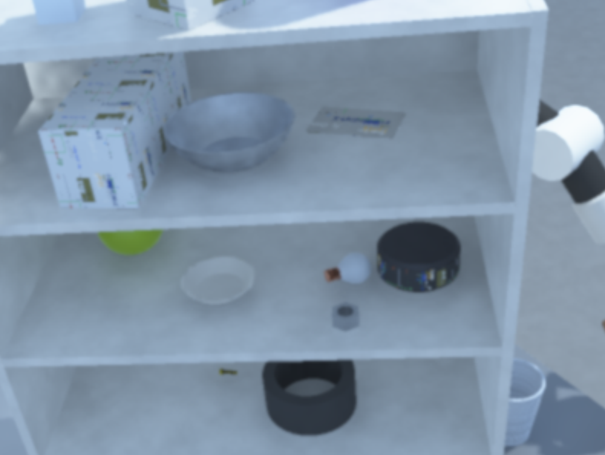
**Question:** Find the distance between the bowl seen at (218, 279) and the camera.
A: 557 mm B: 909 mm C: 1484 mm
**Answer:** B: 909 mm

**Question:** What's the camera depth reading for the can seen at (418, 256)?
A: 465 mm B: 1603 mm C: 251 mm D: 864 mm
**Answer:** D: 864 mm

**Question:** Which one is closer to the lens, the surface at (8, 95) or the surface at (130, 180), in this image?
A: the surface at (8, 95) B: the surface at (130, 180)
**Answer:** B: the surface at (130, 180)

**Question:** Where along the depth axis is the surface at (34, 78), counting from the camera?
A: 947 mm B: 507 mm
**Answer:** A: 947 mm

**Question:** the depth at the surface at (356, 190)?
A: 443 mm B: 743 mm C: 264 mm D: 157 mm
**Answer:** B: 743 mm

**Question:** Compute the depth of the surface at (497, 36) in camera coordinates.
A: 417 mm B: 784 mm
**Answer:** B: 784 mm

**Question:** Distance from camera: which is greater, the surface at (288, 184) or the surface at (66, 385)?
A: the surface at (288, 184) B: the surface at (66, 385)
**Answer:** B: the surface at (66, 385)

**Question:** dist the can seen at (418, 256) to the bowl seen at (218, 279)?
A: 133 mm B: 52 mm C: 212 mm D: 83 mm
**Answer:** C: 212 mm

